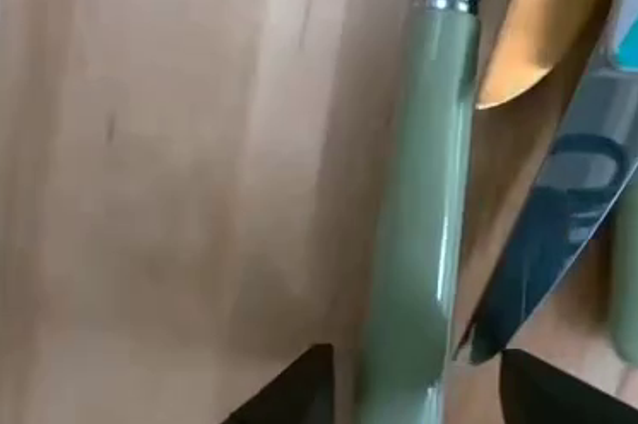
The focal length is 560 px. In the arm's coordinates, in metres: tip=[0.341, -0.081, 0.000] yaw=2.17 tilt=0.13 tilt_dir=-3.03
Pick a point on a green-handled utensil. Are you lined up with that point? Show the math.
Green-handled utensil: at (409, 257)
Going straight down, the gripper lands at: (433, 367)
Gap right in the picture ≈ -0.006 m
Gap up in the picture ≈ 0.023 m
Picture right, in the arm's axes = (cos(yaw), sin(yaw)) = (cos(2.17), sin(2.17)) = (-0.564, 0.826)
Picture up, in the arm's axes = (-sin(yaw), cos(yaw)) = (-0.826, -0.564)
Move = gap right × picture right + gap up × picture up = -0.006 × (-0.564, 0.826) + 0.023 × (-0.826, -0.564) = (-0.016, -0.018) m
New position = tip + move = (0.341, -0.081) + (-0.016, -0.018) = (0.325, -0.099) m
Length of the move = √((-0.016)² + (-0.018)²) = 0.024 m
Lined up (within 0.02 m)? 0.024 ≥ 0.02, so no
